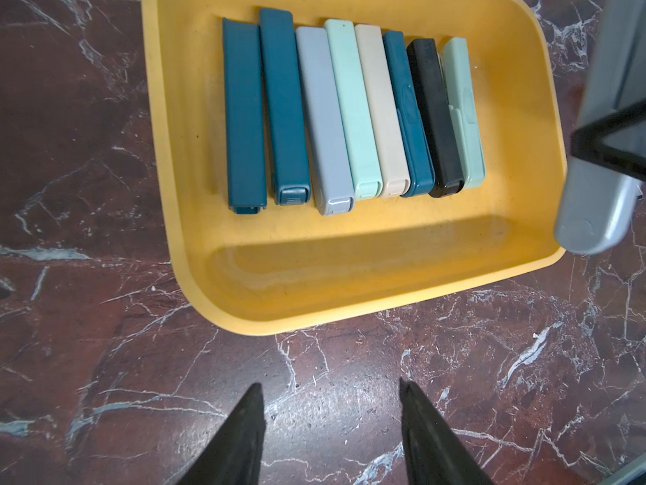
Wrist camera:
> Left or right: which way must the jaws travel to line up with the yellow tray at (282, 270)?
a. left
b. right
a. left
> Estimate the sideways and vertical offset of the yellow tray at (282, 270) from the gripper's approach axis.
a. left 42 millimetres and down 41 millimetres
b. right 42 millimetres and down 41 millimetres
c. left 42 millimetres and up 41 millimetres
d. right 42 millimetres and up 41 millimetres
a. left 42 millimetres and down 41 millimetres
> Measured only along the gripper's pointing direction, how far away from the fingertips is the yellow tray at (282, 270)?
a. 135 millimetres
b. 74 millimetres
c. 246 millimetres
a. 135 millimetres
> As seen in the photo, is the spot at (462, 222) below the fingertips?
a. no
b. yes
a. no
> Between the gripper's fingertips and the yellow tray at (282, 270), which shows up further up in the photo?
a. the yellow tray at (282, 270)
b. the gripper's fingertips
a. the yellow tray at (282, 270)
